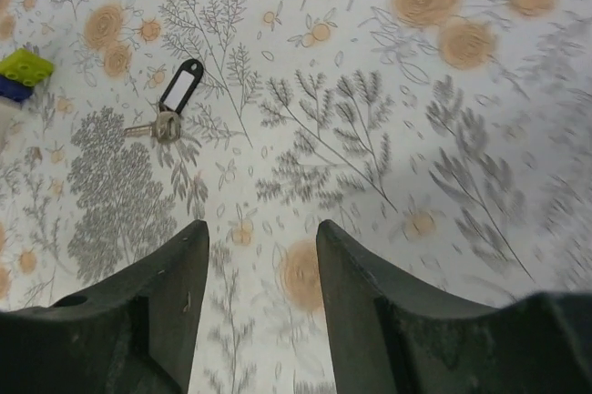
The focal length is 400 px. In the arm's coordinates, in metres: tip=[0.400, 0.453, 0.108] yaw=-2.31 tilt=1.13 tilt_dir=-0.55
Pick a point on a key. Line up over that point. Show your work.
Key: pixel (162, 129)
Going straight down, the gripper lands at: (325, 242)
Gap right in the picture ≈ -0.122 m
Gap up in the picture ≈ 0.088 m
Picture right, in the arm's axes = (cos(yaw), sin(yaw)) = (cos(-2.31), sin(-2.31)) = (-0.674, -0.739)
Picture up, in the arm's axes = (-sin(yaw), cos(yaw)) = (0.739, -0.674)
Move = gap right · picture right + gap up · picture up = -0.122 · (-0.674, -0.739) + 0.088 · (0.739, -0.674) = (0.147, 0.031) m
New position = tip + move = (0.400, 0.453) + (0.147, 0.031) = (0.547, 0.484) m
Length of the move = √(0.147² + 0.031²) = 0.150 m
Lined up to begin with (within 0.02 m)? 0.150 ≥ 0.02, so no
